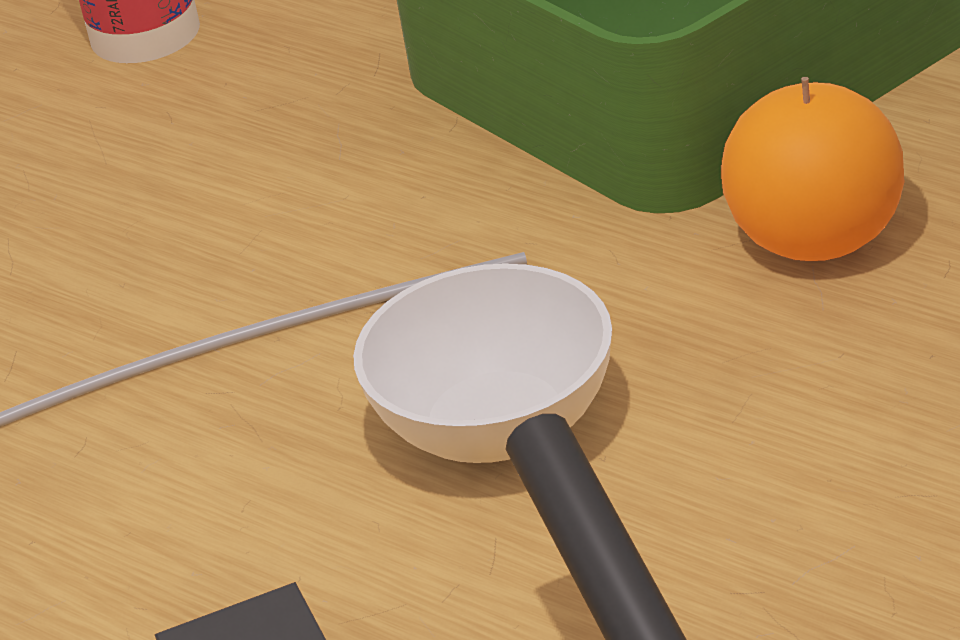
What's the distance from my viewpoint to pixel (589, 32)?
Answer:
106.5 cm
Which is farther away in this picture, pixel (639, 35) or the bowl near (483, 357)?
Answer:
pixel (639, 35)
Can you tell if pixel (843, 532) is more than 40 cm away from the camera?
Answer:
yes
